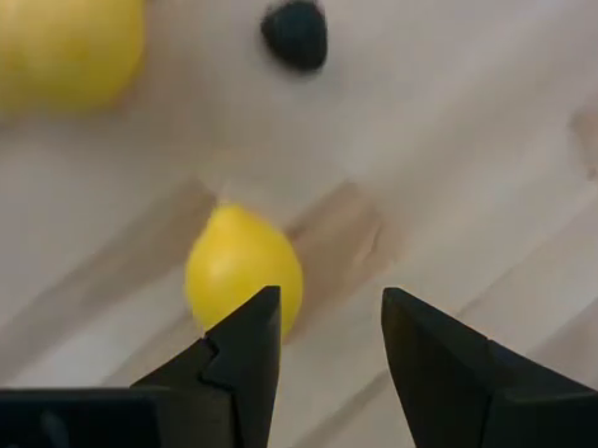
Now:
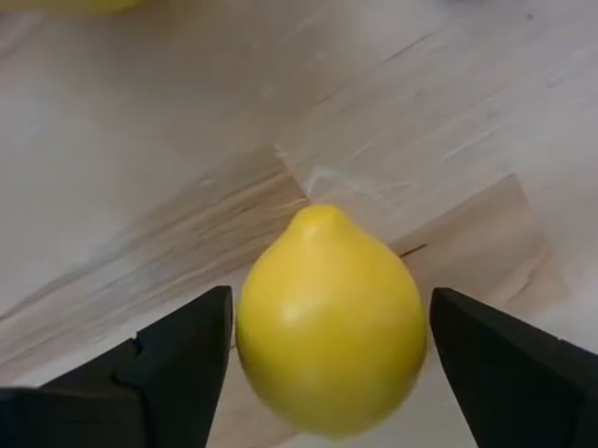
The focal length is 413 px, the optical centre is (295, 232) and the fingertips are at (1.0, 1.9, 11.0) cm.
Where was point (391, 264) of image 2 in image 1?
[278, 238]
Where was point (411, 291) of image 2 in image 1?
[293, 257]
